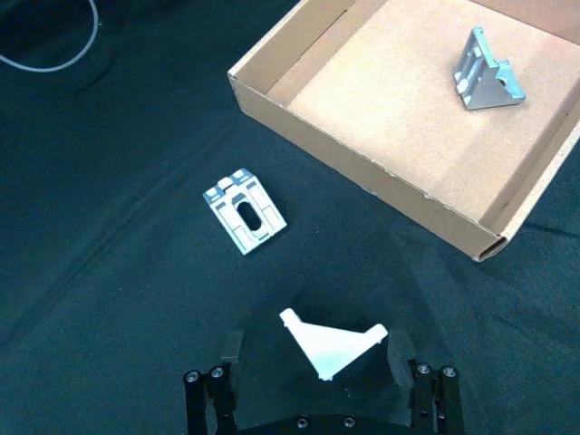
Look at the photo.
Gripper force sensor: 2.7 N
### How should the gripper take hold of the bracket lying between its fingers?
Close gently on its opposite sides

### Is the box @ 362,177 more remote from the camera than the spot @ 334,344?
Yes

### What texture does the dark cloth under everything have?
Mostly plain, with soft wrinkles

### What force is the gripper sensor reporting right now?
The gripper force sensor reads 2.7 N.

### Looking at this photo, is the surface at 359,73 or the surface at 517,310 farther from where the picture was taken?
surface at 359,73

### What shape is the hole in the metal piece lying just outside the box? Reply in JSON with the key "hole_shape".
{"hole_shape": "oval"}

